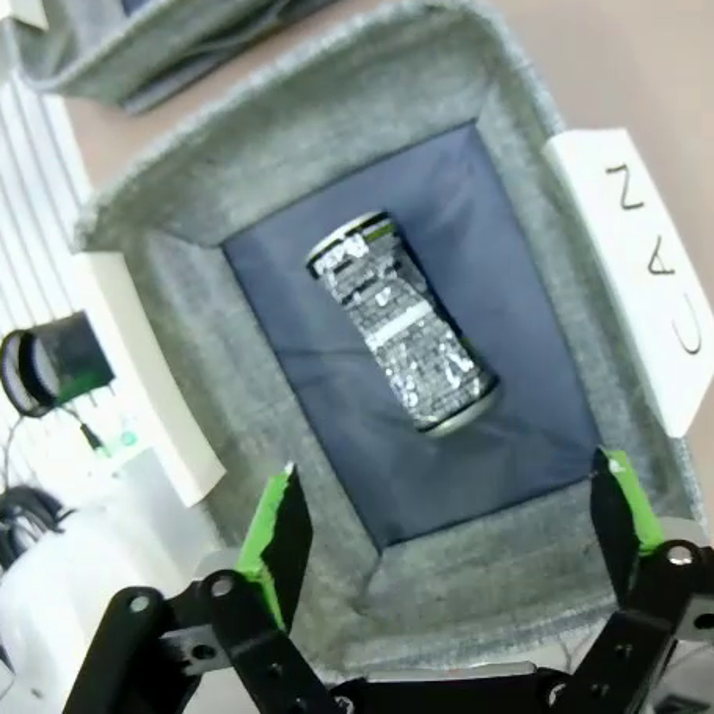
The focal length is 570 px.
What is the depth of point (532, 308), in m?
0.31
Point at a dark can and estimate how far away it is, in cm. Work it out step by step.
Pixel: (364, 262)
Opposite edges: (339, 228), (468, 421)
Size in pixels = sqrt((468 - 339)**2 + (421 - 228)**2) = 232 px
Real size ~ 11.5 cm
Depth = focal length * real size / size in pixels = 570 * 11.5 / 232 = 28.3 cm
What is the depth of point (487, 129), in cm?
28.5
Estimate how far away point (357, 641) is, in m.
0.30
